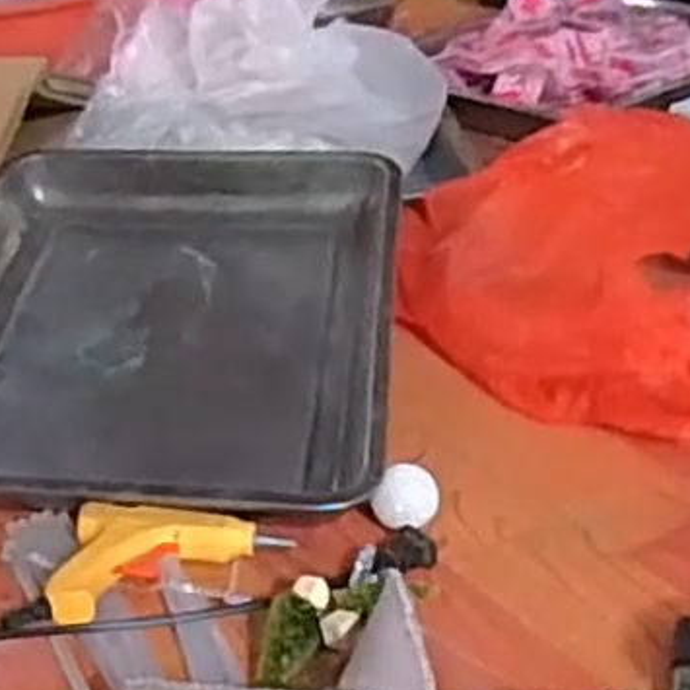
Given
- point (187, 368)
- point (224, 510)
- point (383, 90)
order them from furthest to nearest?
point (383, 90) > point (187, 368) > point (224, 510)

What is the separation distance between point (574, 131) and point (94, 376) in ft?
1.462

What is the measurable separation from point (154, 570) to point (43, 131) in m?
0.562

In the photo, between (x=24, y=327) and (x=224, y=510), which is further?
(x=24, y=327)

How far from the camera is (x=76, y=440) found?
2.651ft

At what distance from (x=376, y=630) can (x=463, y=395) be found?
0.290 metres

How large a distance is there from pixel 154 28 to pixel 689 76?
59.2cm

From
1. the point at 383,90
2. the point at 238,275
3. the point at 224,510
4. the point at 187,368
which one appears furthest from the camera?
the point at 383,90

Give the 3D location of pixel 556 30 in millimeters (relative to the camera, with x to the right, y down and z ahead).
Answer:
(229, -347, 1451)

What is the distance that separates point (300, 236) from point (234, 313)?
122mm

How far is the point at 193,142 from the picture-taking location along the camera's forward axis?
1.093 metres

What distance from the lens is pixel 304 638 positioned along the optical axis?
2.066 feet

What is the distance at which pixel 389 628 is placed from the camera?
24.12 inches

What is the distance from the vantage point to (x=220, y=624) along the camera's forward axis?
651mm

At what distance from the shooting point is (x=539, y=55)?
137.8 centimetres

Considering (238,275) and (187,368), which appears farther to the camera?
(238,275)

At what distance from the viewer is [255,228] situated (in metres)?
1.044

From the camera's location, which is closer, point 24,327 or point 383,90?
point 24,327

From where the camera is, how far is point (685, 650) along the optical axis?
0.644 meters

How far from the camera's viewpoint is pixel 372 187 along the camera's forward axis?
3.452ft

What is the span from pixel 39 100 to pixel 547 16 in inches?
26.39

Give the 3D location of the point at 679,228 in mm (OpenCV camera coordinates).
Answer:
(242, -84, 964)

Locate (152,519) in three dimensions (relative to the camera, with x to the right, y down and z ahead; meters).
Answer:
(-0.110, 0.100, 0.699)
